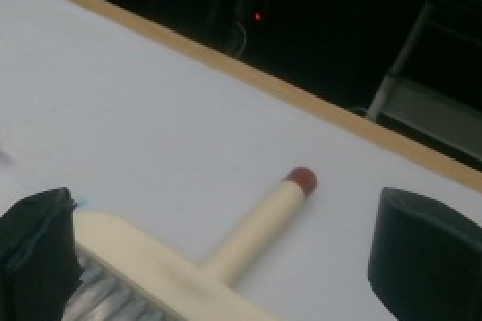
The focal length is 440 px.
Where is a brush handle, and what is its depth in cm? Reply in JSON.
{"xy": [241, 248], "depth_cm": 27.1}
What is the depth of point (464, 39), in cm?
140.0
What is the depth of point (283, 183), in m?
0.318
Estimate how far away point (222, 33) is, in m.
1.915
